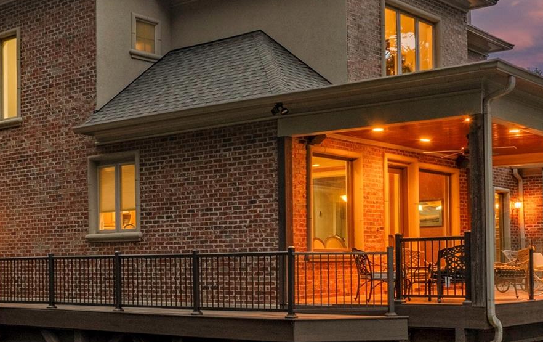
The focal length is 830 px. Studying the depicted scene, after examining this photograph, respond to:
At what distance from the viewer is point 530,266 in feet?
36.4

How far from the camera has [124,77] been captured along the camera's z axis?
1504cm

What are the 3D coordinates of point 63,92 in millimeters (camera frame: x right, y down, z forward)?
(-3832, -1437, 15143)

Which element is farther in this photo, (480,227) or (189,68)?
(189,68)

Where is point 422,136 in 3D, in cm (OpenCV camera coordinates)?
(235, -53, 1308)

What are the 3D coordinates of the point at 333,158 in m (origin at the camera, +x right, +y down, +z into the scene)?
(0.95, -0.19, 12.86)

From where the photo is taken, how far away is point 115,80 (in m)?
14.9

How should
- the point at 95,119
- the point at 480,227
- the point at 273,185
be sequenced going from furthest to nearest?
the point at 95,119 → the point at 273,185 → the point at 480,227

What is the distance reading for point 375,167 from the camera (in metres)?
13.6

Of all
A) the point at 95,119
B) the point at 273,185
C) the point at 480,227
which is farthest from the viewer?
the point at 95,119

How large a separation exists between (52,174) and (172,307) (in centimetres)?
471

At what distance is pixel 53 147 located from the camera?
50.0 ft

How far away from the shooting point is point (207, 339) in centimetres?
1110

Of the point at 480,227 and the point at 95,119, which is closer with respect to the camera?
the point at 480,227

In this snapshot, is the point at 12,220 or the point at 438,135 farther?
the point at 12,220

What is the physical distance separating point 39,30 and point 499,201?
36.1 feet

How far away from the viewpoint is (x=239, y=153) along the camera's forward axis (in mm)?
12363

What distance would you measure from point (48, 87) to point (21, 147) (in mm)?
1369

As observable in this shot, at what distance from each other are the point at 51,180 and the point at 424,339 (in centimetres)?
795

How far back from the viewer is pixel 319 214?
41.4 ft

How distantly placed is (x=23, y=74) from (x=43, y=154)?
68.0 inches

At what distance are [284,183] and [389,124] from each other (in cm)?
179

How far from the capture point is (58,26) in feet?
50.3
